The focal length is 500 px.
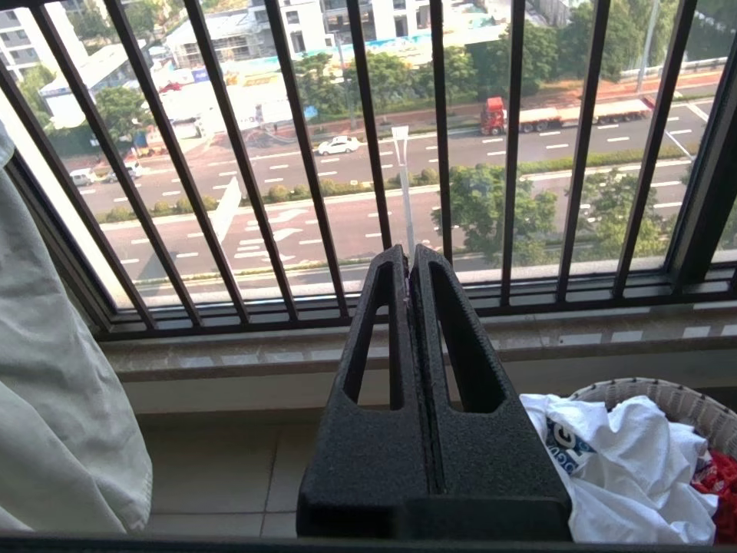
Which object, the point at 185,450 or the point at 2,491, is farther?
the point at 185,450

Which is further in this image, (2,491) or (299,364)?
(299,364)

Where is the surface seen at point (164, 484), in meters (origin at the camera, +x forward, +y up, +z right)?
(1.099, -0.463, -0.452)

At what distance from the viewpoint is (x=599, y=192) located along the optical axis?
911 mm

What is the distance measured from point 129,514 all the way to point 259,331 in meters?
0.47

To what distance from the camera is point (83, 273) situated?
1.06 meters

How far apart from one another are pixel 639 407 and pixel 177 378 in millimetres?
876

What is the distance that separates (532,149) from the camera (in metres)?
0.86

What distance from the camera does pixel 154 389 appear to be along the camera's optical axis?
1097 millimetres

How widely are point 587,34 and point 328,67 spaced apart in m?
0.39

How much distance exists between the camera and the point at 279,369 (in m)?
1.04

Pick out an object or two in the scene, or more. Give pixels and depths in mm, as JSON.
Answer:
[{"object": "white T-shirt", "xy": [629, 469], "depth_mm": 689}, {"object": "red garment", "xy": [728, 499], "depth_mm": 658}, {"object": "round white woven laundry basket", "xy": [705, 412], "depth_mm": 769}]

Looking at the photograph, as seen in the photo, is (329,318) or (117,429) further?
(329,318)

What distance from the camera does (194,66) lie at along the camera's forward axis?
0.81 meters

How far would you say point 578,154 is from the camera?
83.9 cm

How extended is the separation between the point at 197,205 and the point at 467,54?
543mm

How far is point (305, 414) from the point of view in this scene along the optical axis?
45.00 inches

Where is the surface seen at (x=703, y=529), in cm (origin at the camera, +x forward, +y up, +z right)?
(63.1, -32.4, 42.9)
